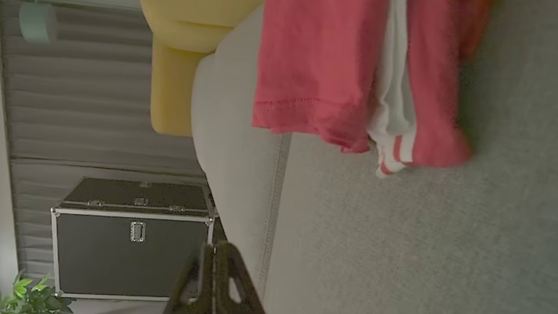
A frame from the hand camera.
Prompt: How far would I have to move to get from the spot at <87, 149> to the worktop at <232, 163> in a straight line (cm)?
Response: I can't spot any worktop.

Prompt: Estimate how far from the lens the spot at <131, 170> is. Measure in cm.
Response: Around 355cm.

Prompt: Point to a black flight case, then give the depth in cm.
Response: <134, 249>, 258cm

